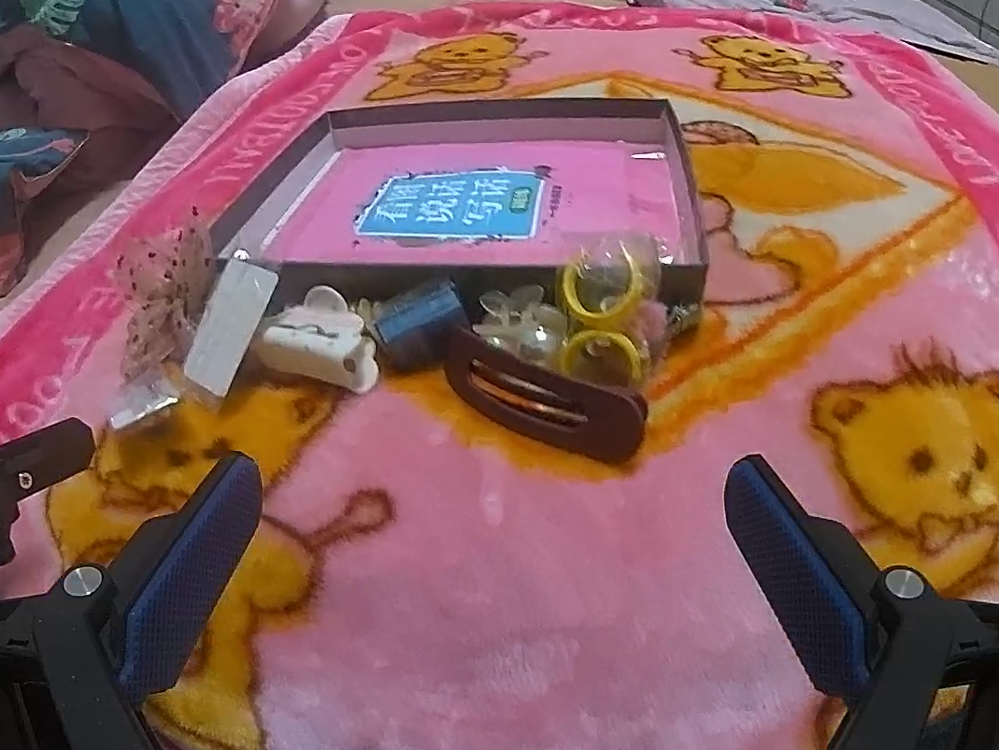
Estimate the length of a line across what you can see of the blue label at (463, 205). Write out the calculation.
Real span ≈ 12.7 cm
Edges: (364, 209), (539, 202)
Span in pixels = sqrt((539 - 364)^2 + (209 - 202)^2) = 175 px
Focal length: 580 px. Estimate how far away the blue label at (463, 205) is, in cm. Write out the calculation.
Distance from the camera = focal length * real span / span in pixels = 580 * 12.7 / 175 = 42.1 cm
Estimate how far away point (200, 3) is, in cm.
56.2
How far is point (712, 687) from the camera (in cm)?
16.0
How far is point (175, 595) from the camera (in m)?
0.07
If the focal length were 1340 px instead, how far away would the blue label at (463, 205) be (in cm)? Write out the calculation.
Distance from the camera = focal length * real span / span in pixels = 1340 * 12.7 / 175 = 97.2 cm
